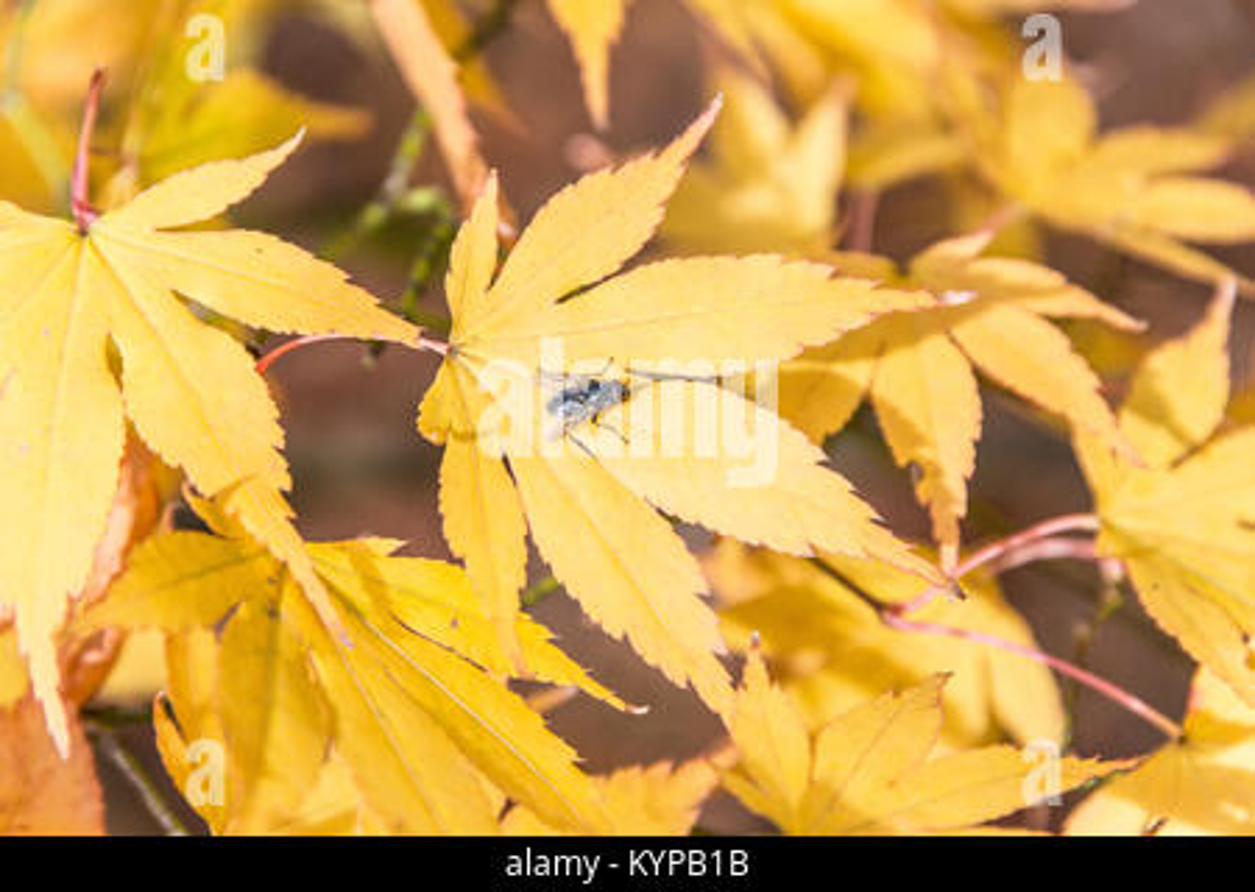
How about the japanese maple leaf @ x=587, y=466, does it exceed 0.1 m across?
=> no
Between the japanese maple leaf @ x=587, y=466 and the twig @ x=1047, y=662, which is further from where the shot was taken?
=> the twig
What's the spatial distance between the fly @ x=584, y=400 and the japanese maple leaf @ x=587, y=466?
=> 0.006 m
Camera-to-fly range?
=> 0.164 m
